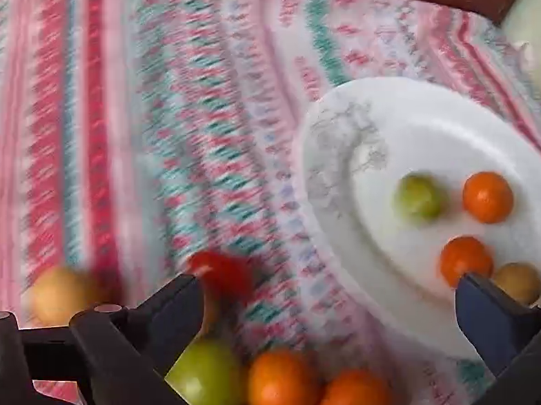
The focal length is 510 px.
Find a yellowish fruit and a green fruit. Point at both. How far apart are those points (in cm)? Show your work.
Yellowish fruit: at (63, 291), depth ≈ 17.3 cm
Green fruit: at (419, 198), depth ≈ 28.6 cm
Gap across the image ≈ 15.5 cm
Depth gap = 28.6 - 17.3 = 11.3 cm
Total distance = sqrt(gap across the image^2 + depth gap^2) = sqrt(15.5^2 + 11.3^2) = 19.2 cm
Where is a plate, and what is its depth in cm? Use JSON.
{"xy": [373, 132], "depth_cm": 32.1}
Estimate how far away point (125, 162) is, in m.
0.245
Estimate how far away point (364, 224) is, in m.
0.271
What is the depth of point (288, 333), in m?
0.220
